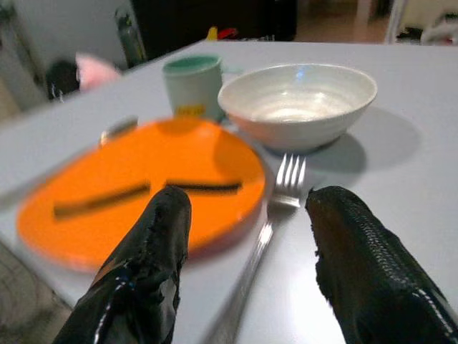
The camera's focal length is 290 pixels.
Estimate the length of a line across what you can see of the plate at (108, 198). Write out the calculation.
True size ≈ 22.8 cm
Endpoints: (19, 215), (262, 170)
Size in pixels = sqrt((262 - 19)^2 + (215 - 170)^2) = 247 px
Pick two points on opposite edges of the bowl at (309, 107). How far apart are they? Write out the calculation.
True size ≈ 13.5 cm
Endpoints: (221, 107), (366, 107)
Size in pixels = 366 - 221 = 145 px
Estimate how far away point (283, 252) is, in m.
0.21
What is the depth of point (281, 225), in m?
0.23
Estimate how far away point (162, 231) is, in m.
0.07
